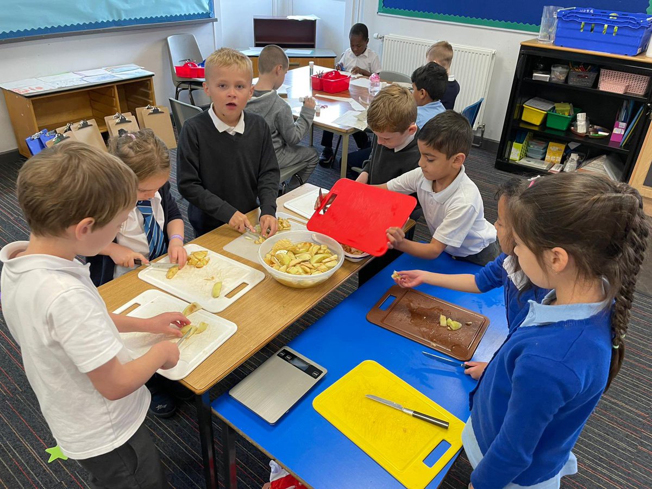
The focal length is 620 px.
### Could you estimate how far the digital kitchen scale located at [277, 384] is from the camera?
1342 mm from the camera.

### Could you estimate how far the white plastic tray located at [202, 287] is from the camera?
1477 mm from the camera.

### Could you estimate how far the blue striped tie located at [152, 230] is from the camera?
1642 mm from the camera.

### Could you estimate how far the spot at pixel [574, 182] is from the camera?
1052 mm from the camera.

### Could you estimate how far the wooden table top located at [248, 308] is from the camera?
1424 mm from the camera.

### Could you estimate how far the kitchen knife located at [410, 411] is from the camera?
1276 mm from the camera.

